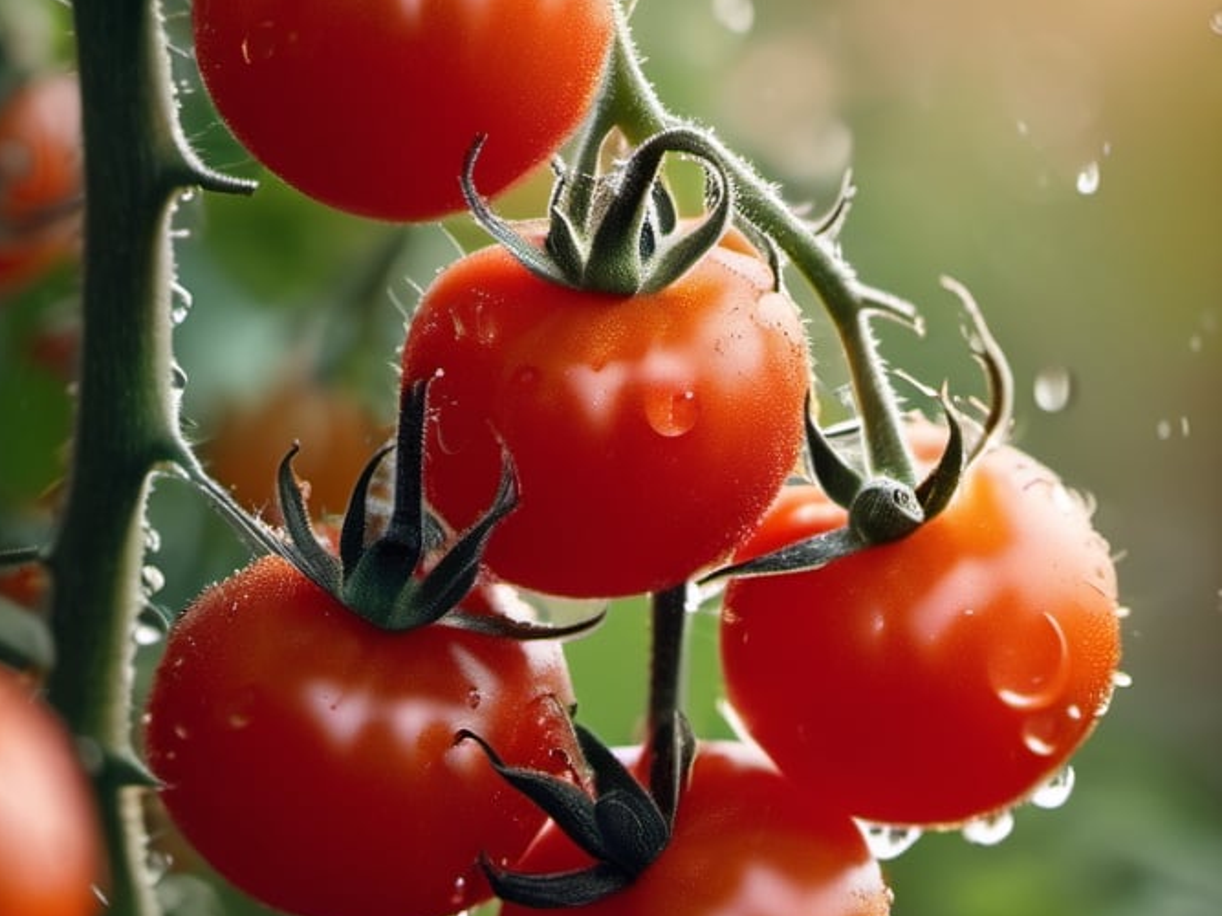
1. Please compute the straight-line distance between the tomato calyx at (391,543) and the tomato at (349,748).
approx 1.6 cm
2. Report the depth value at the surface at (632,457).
Maybe 26.5 cm.
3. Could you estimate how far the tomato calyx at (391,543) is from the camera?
27.8 cm or so.
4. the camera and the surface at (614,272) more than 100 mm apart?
Yes
